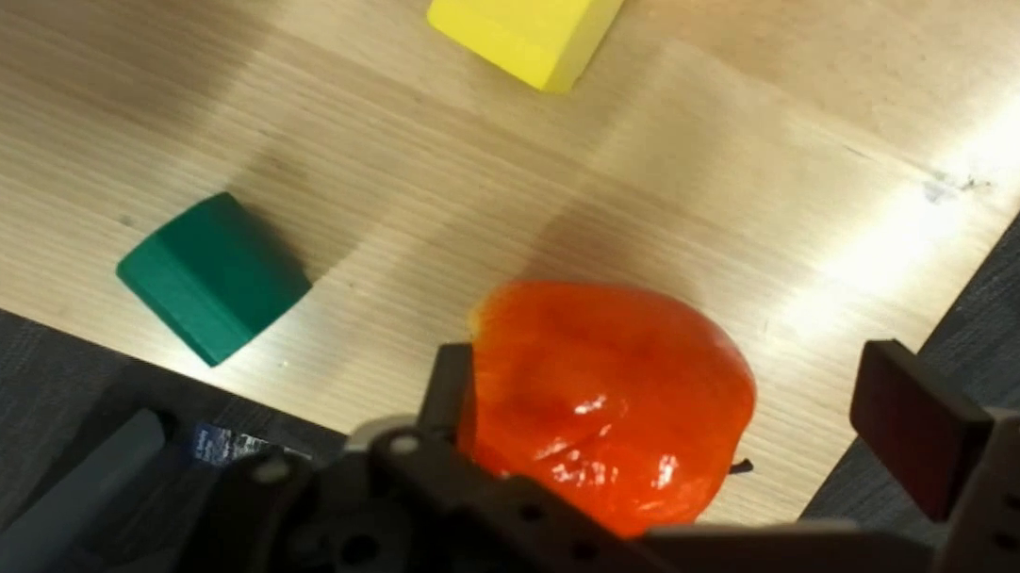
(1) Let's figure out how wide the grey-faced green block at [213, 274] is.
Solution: approximately 4.3 centimetres
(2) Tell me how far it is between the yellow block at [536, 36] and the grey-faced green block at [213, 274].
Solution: approximately 11.8 centimetres
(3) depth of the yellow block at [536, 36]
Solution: approximately 18.7 centimetres
